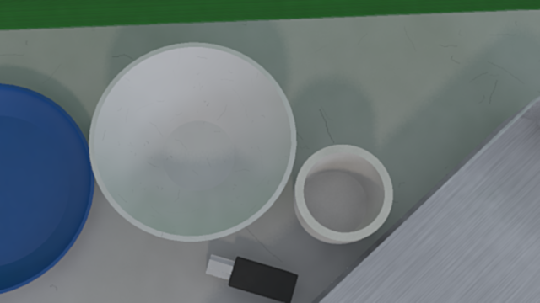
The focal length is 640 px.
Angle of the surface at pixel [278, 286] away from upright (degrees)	90 deg
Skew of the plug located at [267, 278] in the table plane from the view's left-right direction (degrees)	16 deg
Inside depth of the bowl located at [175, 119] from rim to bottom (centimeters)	4.1 cm
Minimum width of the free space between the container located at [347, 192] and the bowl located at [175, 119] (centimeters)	0.5 cm
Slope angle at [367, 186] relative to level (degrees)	83 deg
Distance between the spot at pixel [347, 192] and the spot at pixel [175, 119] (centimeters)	11.8 cm
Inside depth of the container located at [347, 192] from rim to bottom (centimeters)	3.9 cm
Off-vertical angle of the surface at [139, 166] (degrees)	41 deg
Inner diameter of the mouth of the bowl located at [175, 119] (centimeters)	11.2 cm
